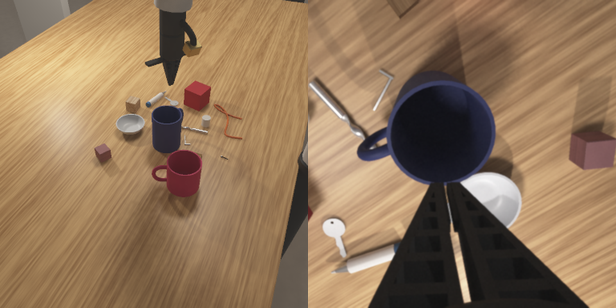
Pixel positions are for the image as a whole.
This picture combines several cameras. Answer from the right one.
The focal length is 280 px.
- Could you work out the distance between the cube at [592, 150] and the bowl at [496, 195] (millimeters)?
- 116 millimeters
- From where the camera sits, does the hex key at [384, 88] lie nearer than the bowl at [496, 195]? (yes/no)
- yes
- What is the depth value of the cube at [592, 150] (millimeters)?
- 315 millimeters
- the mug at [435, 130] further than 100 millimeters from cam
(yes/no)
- yes
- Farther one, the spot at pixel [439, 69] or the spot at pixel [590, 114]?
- the spot at pixel [590, 114]
